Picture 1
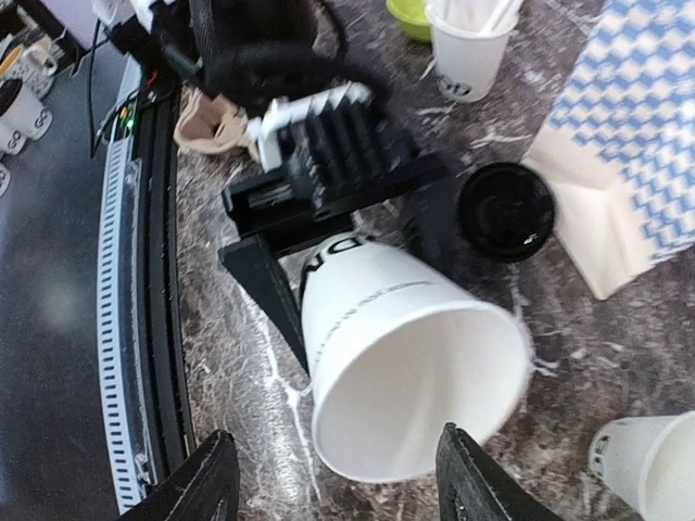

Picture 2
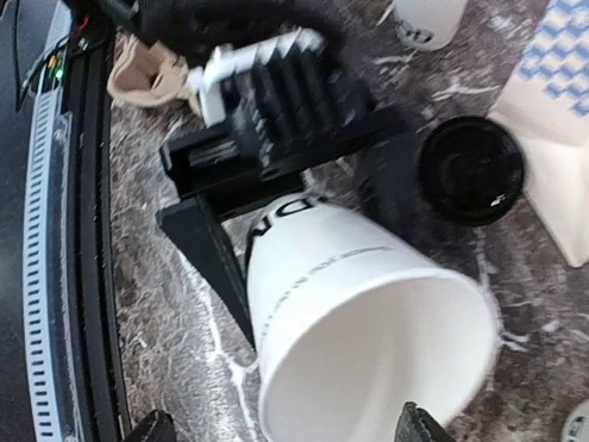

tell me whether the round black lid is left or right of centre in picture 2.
right
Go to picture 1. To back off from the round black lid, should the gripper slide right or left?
left
